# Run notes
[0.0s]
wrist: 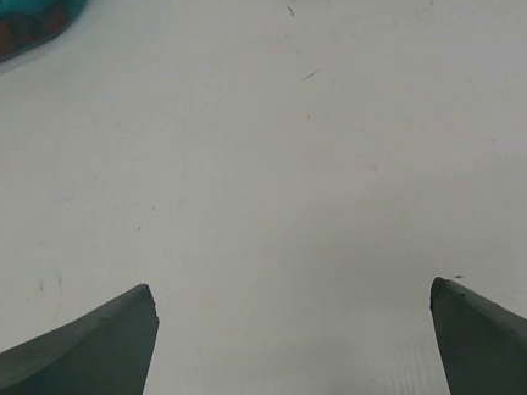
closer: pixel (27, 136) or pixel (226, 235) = pixel (226, 235)
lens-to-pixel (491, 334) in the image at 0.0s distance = 97 mm
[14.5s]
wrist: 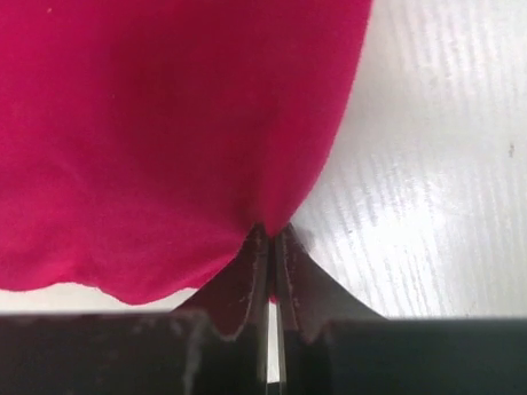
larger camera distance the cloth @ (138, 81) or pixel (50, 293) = pixel (50, 293)
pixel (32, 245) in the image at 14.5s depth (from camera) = 162 mm
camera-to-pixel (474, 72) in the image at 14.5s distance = 118 mm
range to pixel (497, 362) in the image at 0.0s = 94 mm
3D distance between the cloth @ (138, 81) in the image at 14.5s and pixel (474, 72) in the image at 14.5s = 92 mm
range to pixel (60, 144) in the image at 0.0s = 405 mm
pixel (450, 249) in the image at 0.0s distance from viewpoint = 247 mm
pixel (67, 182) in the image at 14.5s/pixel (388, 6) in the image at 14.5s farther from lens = pixel (67, 182) in the image at 14.5s
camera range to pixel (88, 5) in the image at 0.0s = 476 mm
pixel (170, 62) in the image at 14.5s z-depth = 120 mm
